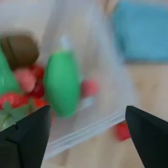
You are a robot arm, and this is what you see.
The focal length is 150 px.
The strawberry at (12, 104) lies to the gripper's left.
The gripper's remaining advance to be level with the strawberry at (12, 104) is 2.0 cm.
